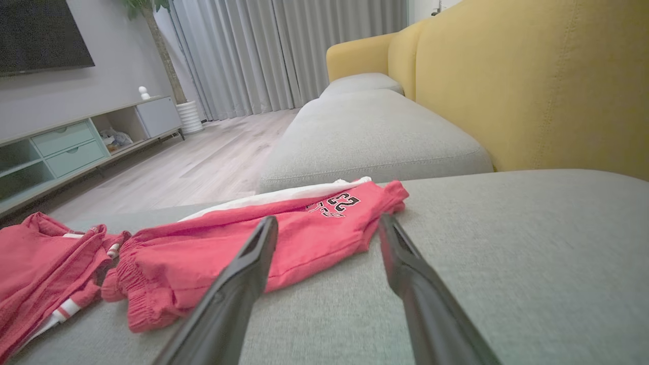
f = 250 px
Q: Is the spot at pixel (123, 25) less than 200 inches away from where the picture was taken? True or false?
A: True
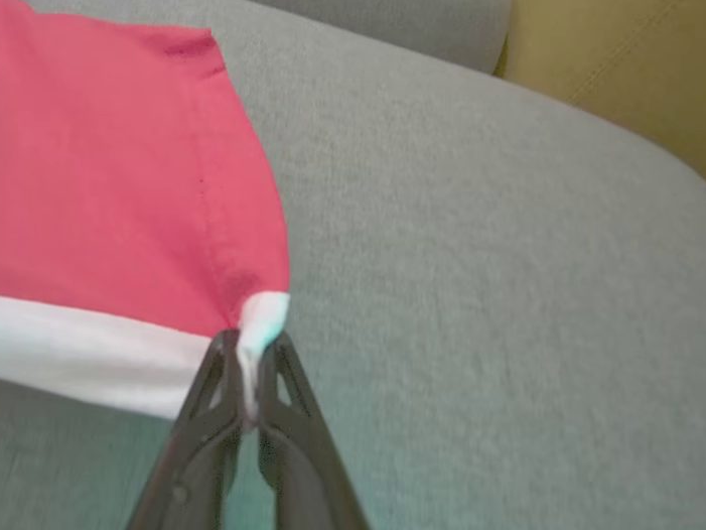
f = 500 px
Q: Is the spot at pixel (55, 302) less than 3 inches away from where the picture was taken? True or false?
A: False
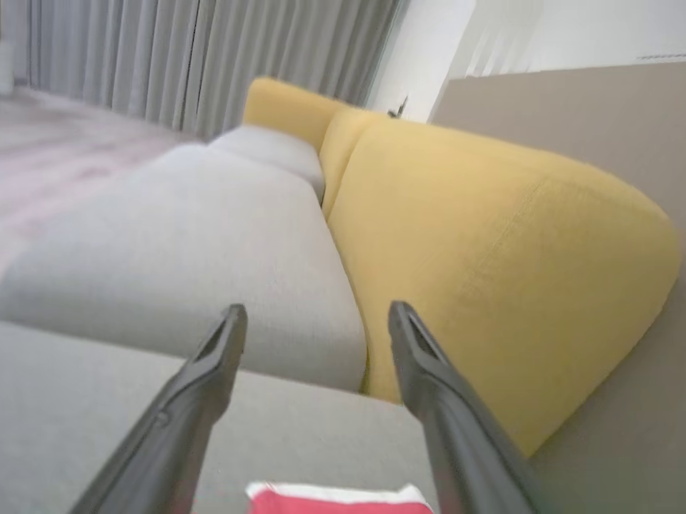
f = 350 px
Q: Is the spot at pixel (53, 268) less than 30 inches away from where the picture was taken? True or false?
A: True
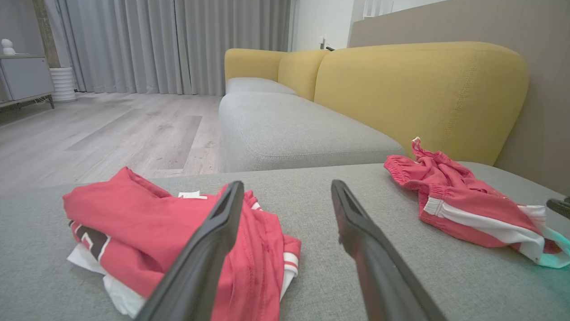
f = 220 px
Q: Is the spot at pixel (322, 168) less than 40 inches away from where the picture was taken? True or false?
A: True
